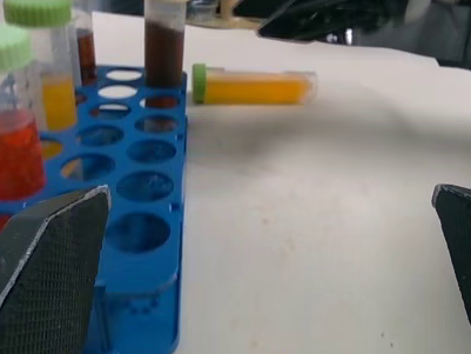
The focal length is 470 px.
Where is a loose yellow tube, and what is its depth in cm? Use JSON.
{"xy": [253, 88], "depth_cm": 43.1}
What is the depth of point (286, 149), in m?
0.366
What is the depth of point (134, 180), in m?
0.244
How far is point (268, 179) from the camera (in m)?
0.328
